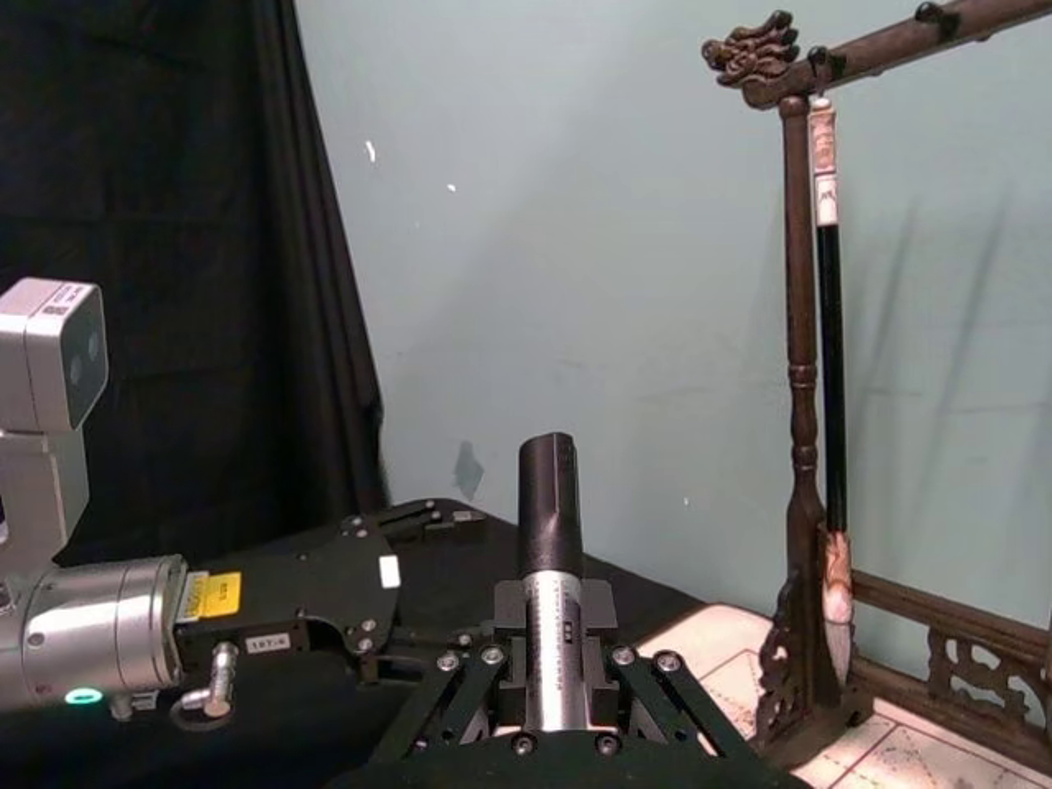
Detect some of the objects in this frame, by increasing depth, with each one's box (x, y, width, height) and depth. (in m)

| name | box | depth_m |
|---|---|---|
| dark wooden brush stand | [702, 0, 350, 774] | 0.260 |
| calligraphy brush | [809, 97, 44, 590] | 0.287 |
| black curtain | [0, 0, 386, 562] | 0.775 |

